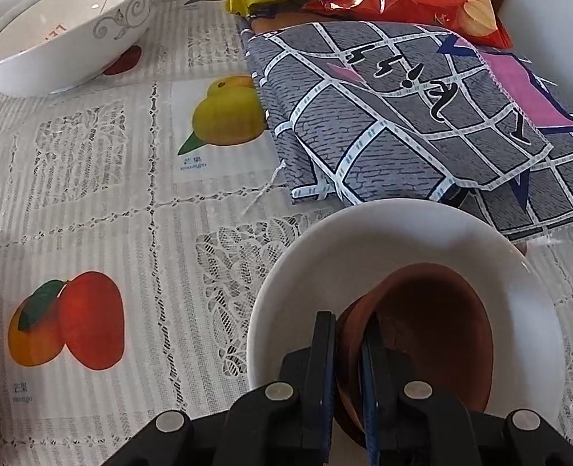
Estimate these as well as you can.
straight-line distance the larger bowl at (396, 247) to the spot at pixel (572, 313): 15 centimetres
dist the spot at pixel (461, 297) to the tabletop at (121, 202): 19 centimetres
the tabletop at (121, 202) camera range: 20 centimetres
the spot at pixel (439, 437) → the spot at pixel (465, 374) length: 7 centimetres
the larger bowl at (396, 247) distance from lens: 14 centimetres
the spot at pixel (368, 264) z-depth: 14 centimetres
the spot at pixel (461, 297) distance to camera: 12 centimetres
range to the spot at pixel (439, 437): 6 centimetres
